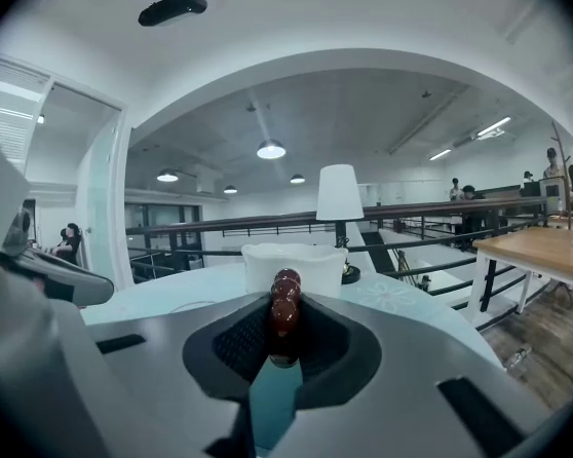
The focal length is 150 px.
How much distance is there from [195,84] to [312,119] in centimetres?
321.0

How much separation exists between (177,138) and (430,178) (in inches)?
340.56

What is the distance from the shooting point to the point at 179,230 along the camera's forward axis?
1.123m

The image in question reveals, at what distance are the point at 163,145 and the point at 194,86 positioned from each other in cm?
375.6

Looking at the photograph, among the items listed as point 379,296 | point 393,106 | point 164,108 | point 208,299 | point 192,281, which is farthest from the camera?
point 393,106

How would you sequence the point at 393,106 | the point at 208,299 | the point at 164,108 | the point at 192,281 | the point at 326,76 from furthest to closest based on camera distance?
the point at 393,106, the point at 326,76, the point at 164,108, the point at 192,281, the point at 208,299

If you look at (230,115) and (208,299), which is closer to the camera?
(208,299)

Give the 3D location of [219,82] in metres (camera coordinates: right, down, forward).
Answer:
(-0.563, -1.193, 0.905)

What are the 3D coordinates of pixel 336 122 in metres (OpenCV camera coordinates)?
(1.332, -2.817, 3.484)

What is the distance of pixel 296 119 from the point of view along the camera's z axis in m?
3.303

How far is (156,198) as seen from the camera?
13.939ft

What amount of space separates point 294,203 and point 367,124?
12.181 feet

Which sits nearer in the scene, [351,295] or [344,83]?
[351,295]

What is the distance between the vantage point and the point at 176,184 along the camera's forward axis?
4407 mm

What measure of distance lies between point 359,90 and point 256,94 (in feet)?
7.002

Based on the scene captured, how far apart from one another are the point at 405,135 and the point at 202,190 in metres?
6.717

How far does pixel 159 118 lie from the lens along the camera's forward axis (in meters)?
1.135

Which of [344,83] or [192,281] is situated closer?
[192,281]

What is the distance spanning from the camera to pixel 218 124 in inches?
122.42

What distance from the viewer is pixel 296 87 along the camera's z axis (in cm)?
229.1

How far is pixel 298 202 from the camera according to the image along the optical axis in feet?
19.589

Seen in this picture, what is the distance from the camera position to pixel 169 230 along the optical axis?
45.24 inches

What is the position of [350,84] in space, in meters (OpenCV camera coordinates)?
(1.258, -2.795, 2.171)
